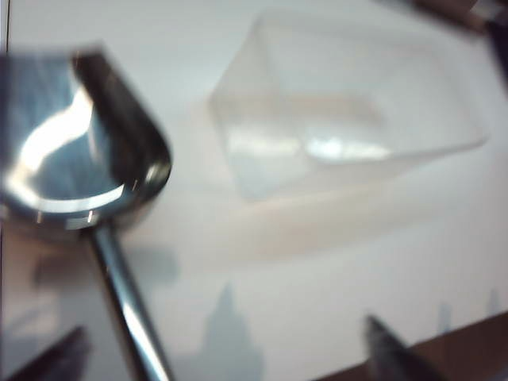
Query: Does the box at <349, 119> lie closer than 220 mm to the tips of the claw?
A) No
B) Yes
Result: A
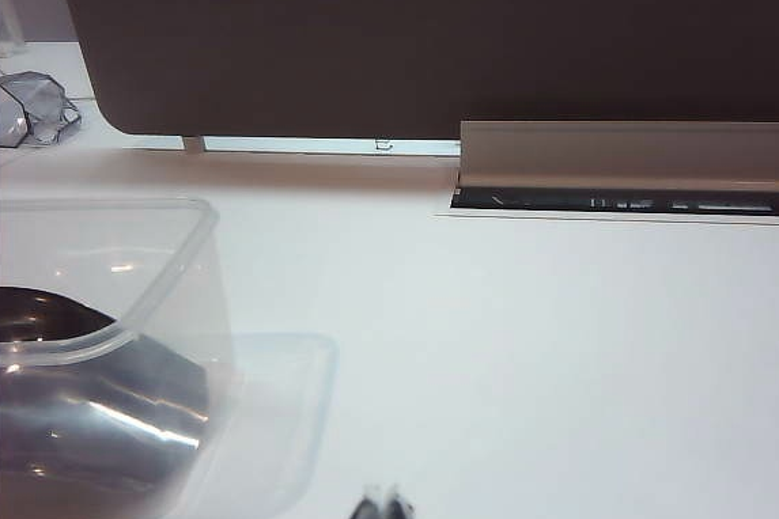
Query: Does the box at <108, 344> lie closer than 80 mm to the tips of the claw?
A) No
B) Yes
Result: A
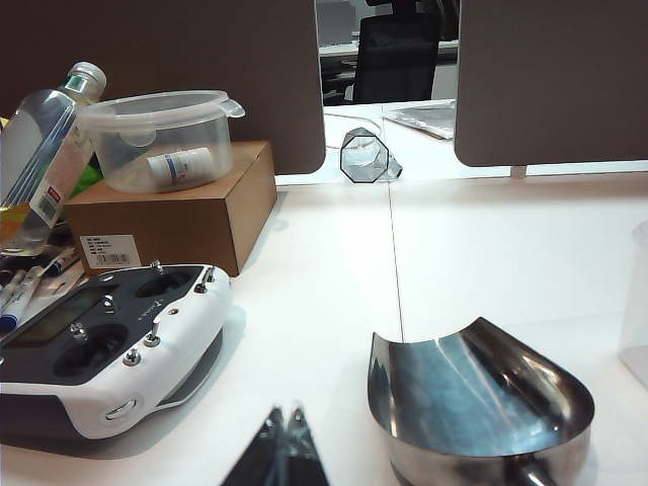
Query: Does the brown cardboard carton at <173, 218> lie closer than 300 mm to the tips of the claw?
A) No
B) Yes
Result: A
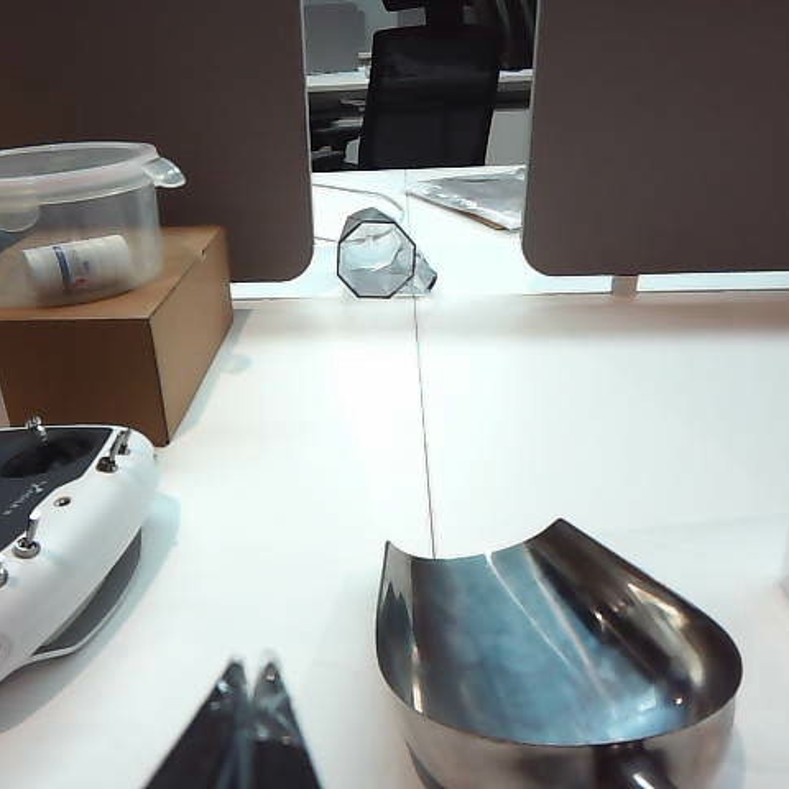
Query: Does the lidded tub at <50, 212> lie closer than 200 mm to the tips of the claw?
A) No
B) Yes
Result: A
